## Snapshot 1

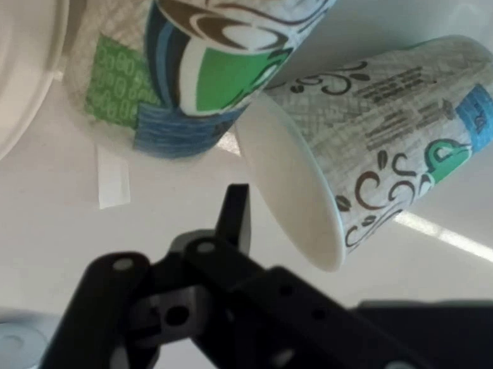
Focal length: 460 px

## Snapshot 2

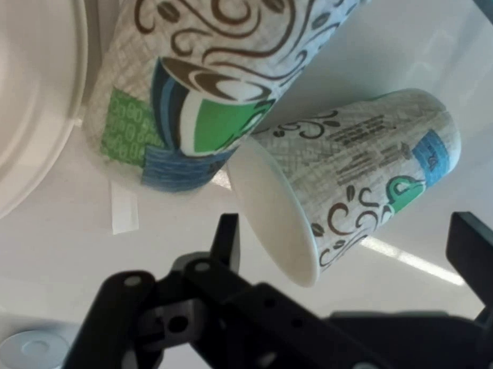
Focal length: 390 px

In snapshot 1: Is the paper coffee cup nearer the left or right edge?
right

